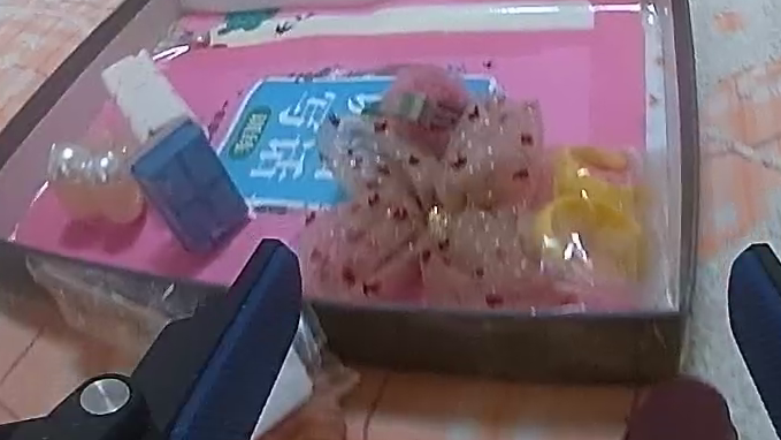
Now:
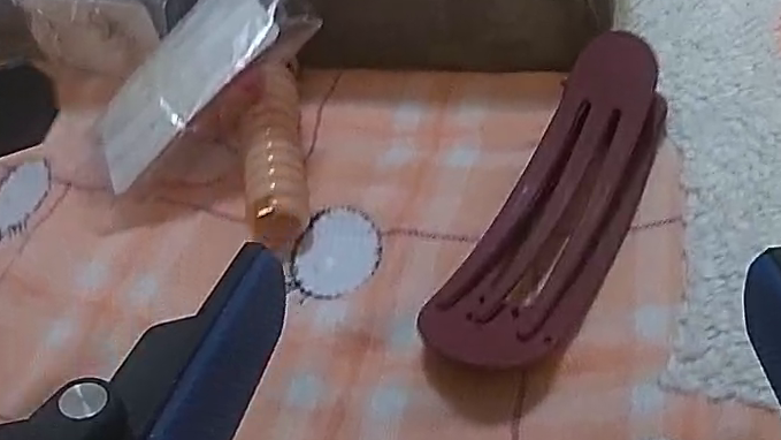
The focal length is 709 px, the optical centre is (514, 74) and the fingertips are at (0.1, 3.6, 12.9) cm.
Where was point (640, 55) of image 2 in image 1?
[709, 404]
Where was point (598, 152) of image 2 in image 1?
out of view
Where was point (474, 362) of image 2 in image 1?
out of view
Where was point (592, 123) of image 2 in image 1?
out of view
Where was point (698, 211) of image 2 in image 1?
out of view
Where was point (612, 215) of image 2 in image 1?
out of view
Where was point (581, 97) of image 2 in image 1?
out of view
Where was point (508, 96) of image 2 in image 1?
[567, 418]
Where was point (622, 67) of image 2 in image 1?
[690, 419]
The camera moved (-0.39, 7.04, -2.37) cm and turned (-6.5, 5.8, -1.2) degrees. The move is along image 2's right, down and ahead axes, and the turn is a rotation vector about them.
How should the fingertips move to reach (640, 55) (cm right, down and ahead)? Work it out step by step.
In image 1: (709, 404)
Lens distortion: too large to triangulate
Depth ≈ 19.6 cm
Right of the camera = (x - centre x) · depth / focal length = (640 - 514) · 19.6 / 709 = 3.5 cm
Down from the camera = (y - centre y) · depth / focal length = (55 - 74) · 19.6 / 709 = -0.5 cm
From the fingertips = (right, down, depth) - fingertips = (3.5, -0.5, 19.6) - (0.1, 3.6, 12.9) = (3.4, -4.1, 6.7) cm
Between the fingers? no
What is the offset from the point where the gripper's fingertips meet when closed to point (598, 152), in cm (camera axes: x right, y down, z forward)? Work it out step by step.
In image 1: out of view, so can't triangulate
Depth ≈ 18.6 cm
Right of the camera = (x - centre x) · depth / focal length = (598 - 514) · 18.6 / 709 = 2.2 cm
Down from the camera = (y - centre y) · depth / focal length = (152 - 74) · 18.6 / 709 = 2.0 cm
From the fingertips = (right, down, depth) - fingertips = (2.2, 2.0, 18.6) - (0.1, 3.6, 12.9) = (2.1, -1.6, 5.7) cm
Between the fingers? no
